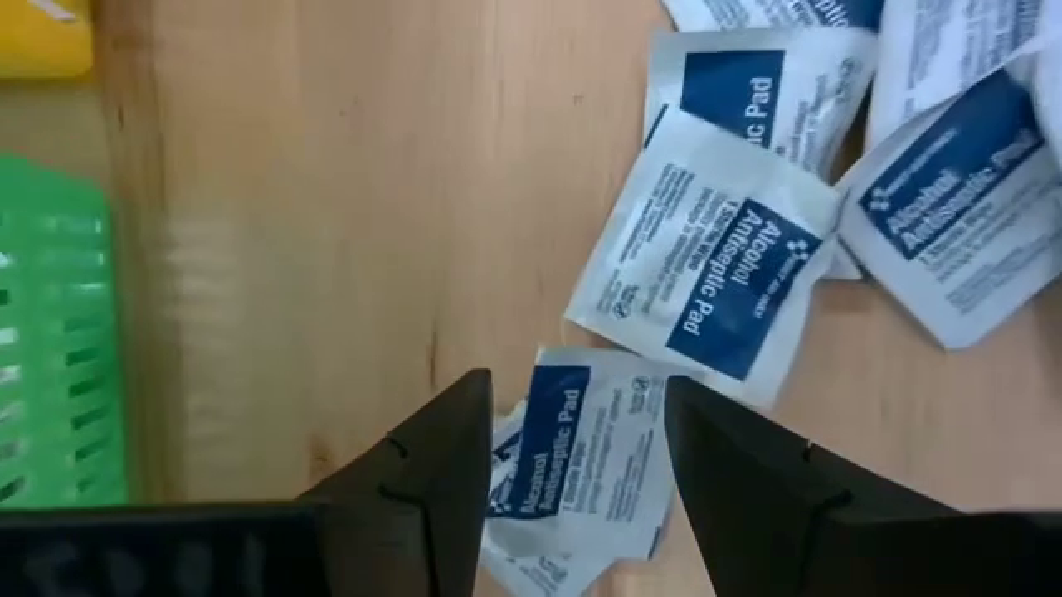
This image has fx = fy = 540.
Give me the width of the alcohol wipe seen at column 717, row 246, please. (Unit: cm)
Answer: 4.5 cm
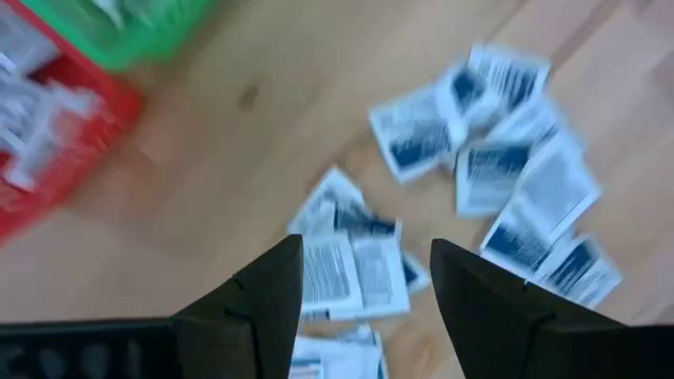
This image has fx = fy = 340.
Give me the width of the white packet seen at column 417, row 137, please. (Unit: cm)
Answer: 4.1 cm
